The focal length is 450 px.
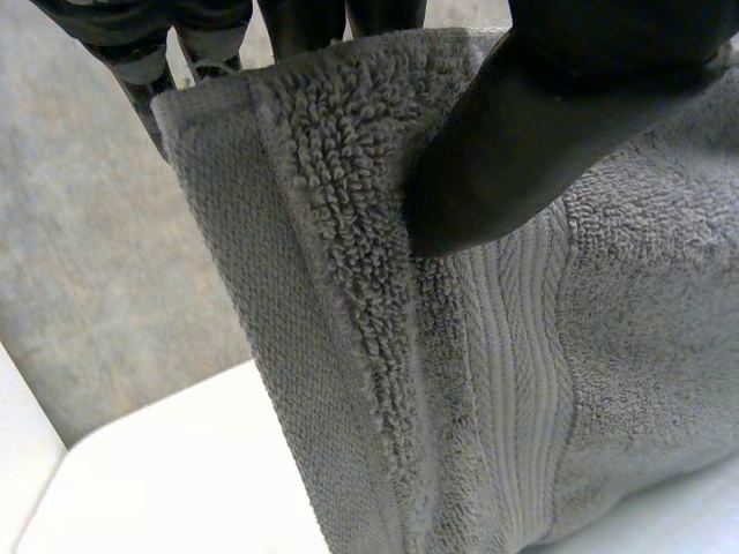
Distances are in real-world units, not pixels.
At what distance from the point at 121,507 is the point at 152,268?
314 millimetres

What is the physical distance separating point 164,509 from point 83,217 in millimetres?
395

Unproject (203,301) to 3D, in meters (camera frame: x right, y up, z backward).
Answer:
(-0.247, -0.031, -0.669)

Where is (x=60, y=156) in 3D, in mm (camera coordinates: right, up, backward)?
(-398, 160, -577)

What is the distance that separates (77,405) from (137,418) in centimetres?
8.6

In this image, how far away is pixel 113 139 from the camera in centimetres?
59.3

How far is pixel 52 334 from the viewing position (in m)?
0.61

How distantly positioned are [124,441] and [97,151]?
1.246 ft

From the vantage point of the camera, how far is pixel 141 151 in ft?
1.99

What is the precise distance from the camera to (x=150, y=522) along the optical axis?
413 millimetres

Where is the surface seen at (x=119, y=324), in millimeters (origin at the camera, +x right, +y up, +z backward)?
(-354, -62, -635)

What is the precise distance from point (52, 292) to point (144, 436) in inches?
9.07

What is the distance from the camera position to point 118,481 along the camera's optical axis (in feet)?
1.62

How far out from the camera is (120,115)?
0.59 m

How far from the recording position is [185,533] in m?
0.38

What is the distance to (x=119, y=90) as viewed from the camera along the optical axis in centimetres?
58.5

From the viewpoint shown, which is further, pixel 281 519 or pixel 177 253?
pixel 177 253

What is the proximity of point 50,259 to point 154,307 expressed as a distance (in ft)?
0.47

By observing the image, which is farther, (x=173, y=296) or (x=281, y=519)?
(x=173, y=296)

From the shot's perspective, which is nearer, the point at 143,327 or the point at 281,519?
the point at 281,519

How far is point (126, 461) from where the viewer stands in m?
0.53
